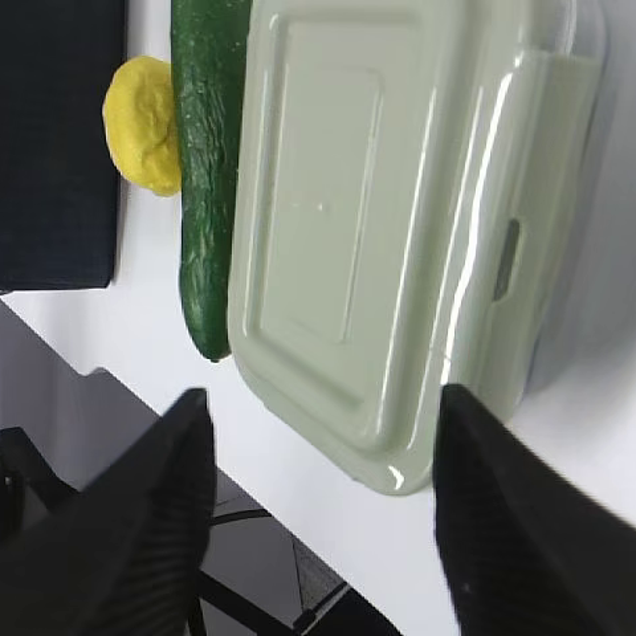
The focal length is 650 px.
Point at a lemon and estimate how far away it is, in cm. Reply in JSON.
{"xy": [141, 129], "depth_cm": 30.8}
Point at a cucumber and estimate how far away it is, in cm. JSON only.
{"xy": [208, 27], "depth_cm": 26.1}
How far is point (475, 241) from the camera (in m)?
0.140
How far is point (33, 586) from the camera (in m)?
0.063
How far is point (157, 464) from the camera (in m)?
0.089
